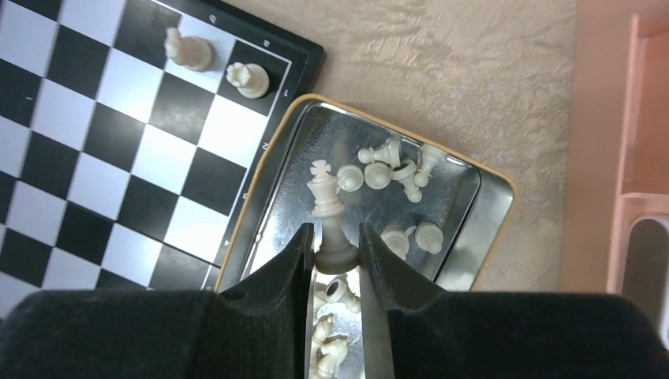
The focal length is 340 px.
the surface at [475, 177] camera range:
20 cm
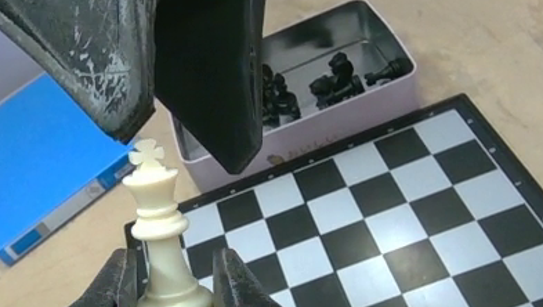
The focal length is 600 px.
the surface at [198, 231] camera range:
45 cm
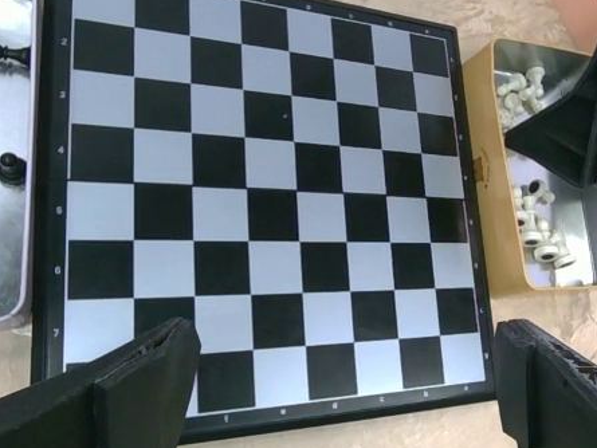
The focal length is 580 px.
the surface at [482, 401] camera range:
39 cm
